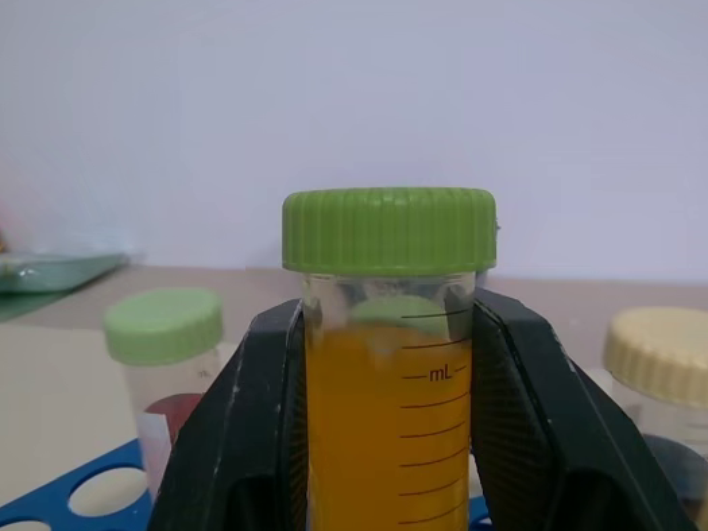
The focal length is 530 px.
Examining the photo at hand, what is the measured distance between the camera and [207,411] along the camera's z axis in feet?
0.21

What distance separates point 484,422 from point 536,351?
0.053 feet

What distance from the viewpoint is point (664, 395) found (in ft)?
0.45

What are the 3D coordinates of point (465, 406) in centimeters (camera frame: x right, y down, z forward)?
(1.8, 2.3, 8.6)

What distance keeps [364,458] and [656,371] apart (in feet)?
0.30

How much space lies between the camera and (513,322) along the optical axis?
7.9 centimetres

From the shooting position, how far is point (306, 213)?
79mm

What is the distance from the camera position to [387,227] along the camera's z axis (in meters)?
0.07

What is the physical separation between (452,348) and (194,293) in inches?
4.19

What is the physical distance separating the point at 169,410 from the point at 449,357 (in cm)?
11.0

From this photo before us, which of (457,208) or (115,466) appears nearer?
(457,208)

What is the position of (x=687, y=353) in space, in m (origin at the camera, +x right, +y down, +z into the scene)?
(0.081, 0.022, 0.132)

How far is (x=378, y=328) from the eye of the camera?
0.259 feet

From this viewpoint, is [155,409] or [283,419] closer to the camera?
[283,419]

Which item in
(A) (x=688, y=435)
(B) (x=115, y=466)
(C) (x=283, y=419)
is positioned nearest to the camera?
(C) (x=283, y=419)

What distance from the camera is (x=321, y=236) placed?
0.08 meters

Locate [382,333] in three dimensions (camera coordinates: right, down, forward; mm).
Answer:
(4, 10, 79)

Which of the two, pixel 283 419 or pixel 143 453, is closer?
pixel 283 419

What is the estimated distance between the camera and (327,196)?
7.8 cm

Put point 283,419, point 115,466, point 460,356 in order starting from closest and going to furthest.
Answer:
1. point 283,419
2. point 460,356
3. point 115,466

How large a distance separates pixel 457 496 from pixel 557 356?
0.105 feet

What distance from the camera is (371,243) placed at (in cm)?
7.5

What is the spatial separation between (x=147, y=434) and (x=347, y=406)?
0.341ft
